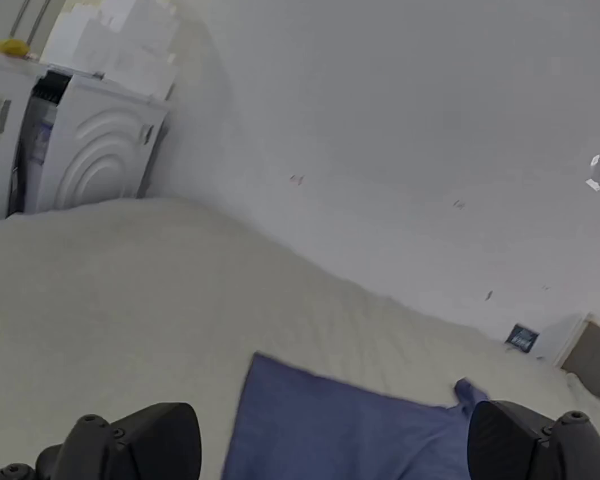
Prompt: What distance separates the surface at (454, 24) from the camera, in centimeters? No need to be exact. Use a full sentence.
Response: Relative to the camera, the surface at (454, 24) sits at a depth of 107 centimeters.

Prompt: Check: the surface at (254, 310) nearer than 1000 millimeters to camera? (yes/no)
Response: yes

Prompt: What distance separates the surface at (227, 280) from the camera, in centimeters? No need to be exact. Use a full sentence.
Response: The depth of the surface at (227, 280) is 77 centimeters.

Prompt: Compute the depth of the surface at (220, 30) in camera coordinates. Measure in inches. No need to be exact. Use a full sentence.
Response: In this image, the depth of the surface at (220, 30) is roughly 48 inches.

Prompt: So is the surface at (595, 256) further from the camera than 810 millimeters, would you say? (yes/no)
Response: yes

